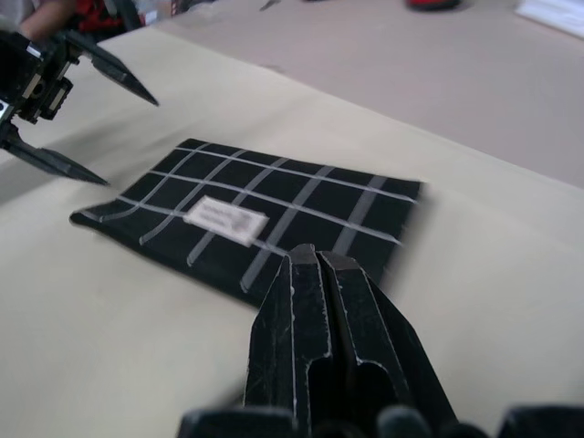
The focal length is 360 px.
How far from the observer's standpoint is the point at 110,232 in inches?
9.75

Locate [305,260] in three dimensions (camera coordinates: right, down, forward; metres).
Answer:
(0.004, 0.009, 0.079)

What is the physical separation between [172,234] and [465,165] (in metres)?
0.219

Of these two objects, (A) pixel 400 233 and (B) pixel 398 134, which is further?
(B) pixel 398 134

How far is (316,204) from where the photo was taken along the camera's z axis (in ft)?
0.769

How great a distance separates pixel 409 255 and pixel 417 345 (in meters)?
0.162

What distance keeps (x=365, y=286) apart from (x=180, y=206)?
205mm

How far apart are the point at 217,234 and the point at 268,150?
4.52 inches

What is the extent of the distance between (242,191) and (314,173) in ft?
0.174

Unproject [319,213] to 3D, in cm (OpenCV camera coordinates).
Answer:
(2.0, -0.4, 22.9)

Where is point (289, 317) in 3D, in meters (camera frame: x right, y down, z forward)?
(0.000, 0.017, 0.063)

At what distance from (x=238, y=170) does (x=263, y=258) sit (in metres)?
0.091

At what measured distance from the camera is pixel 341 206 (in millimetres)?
230

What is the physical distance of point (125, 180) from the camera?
0.309m

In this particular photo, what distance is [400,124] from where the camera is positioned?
0.324 meters

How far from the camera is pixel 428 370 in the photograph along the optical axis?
2.34 inches

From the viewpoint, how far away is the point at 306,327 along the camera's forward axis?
0.201 ft

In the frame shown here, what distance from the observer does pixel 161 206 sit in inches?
10.12

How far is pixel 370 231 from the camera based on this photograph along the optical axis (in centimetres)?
21.4
